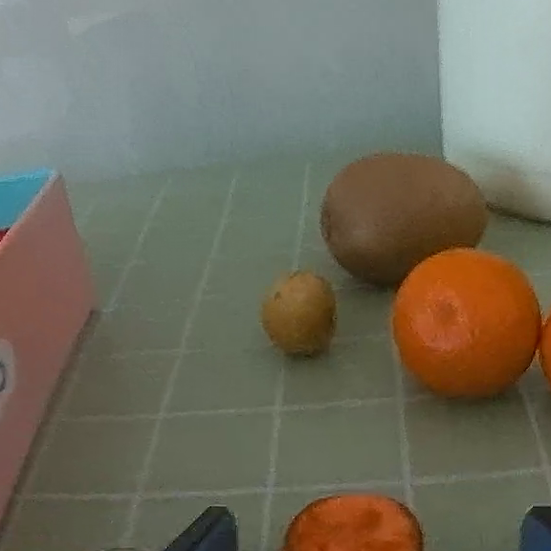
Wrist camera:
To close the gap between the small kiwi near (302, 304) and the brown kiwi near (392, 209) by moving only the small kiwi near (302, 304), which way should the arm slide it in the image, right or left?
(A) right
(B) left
(A)
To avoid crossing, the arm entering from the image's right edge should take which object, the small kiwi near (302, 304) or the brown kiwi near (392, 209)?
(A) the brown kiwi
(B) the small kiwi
(A)
